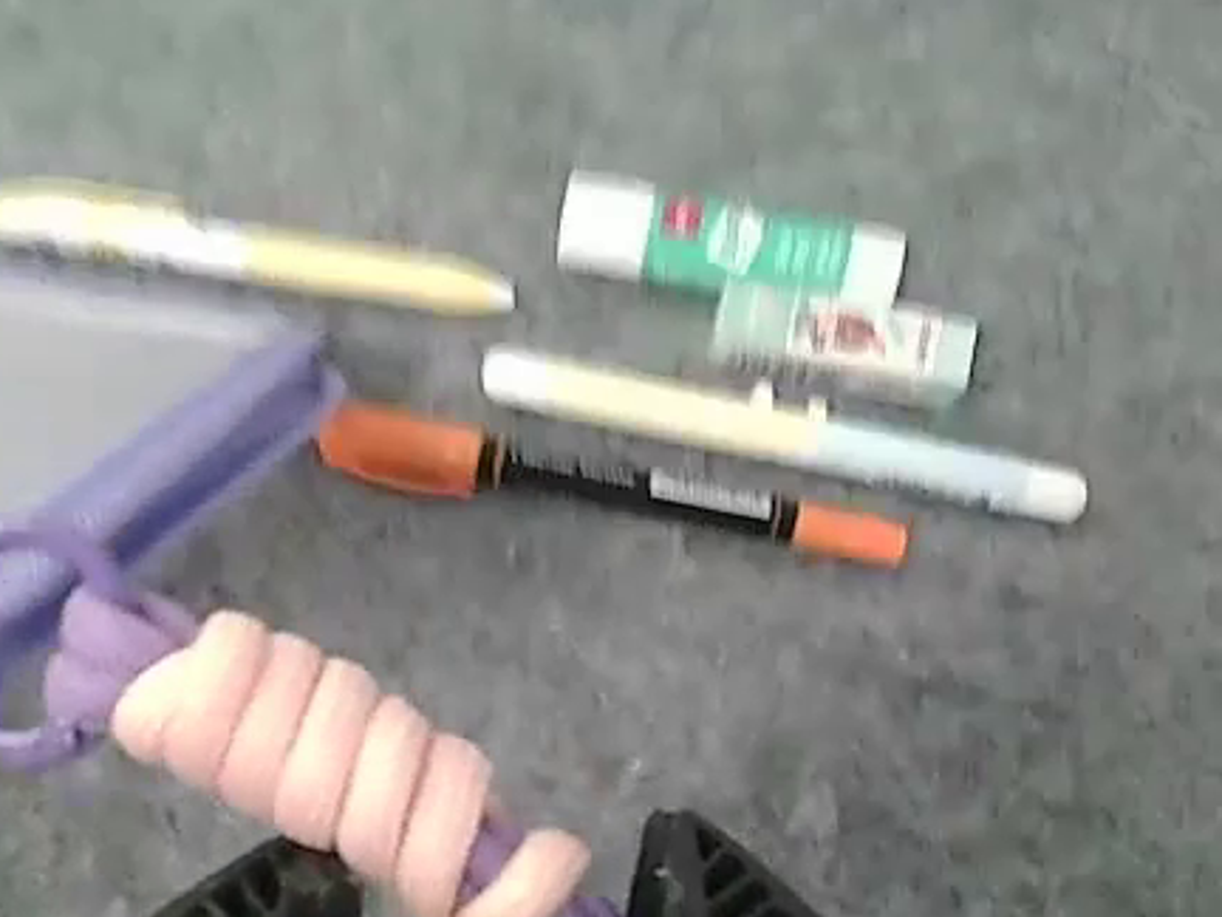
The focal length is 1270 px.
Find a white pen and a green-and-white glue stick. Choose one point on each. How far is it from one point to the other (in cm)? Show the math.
White pen: at (804, 437), depth ≈ 29.3 cm
Green-and-white glue stick: at (629, 230), depth ≈ 30.1 cm
Gap in the image plane ≈ 6.4 cm
Depth gap = 30.1 - 29.3 = 0.8 cm
Distance = √(gap in the image plane² + depth gap²) = √(6.4² + 0.8²) = 6.4 cm
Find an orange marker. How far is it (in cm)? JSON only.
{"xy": [408, 451], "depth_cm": 29.9}
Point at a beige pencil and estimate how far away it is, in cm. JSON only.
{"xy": [69, 216], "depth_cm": 33.1}
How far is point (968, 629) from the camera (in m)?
0.284
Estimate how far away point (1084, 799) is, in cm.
27.3
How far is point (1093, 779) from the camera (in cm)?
27.4
